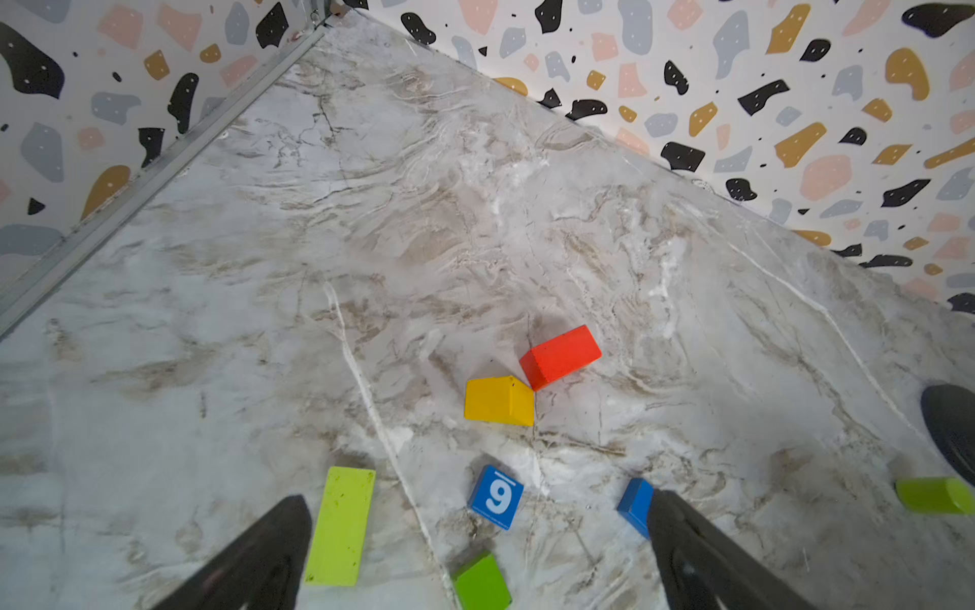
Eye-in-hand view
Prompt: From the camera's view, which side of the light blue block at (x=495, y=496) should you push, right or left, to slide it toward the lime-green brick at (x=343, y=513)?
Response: Right

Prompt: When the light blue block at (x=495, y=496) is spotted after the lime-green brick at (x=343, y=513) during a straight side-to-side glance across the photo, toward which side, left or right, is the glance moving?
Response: Right

